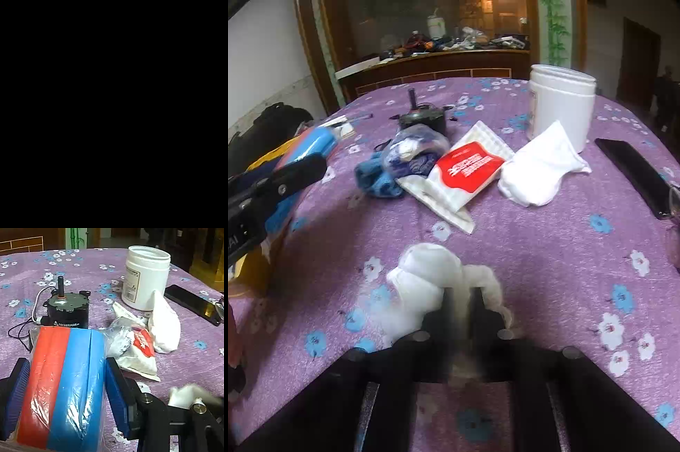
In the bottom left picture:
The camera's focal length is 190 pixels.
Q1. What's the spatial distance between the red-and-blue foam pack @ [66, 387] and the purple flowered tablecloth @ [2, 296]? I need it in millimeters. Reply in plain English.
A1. The segment joining the red-and-blue foam pack @ [66, 387] and the purple flowered tablecloth @ [2, 296] has a length of 323 millimeters.

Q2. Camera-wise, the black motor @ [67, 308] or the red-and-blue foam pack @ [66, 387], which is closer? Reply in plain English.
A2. Of the black motor @ [67, 308] and the red-and-blue foam pack @ [66, 387], the lower depth value goes to the red-and-blue foam pack.

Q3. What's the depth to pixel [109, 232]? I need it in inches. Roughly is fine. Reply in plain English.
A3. Pixel [109, 232] appears at a camera distance of 165 inches.

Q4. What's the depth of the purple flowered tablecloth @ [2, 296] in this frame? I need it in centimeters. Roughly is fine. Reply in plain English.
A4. The estimated depth of the purple flowered tablecloth @ [2, 296] from the camera is 33 centimeters.

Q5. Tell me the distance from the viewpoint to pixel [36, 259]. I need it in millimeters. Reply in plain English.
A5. From where the picture was taken, pixel [36, 259] is about 500 millimeters away.

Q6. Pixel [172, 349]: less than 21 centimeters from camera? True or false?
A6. false

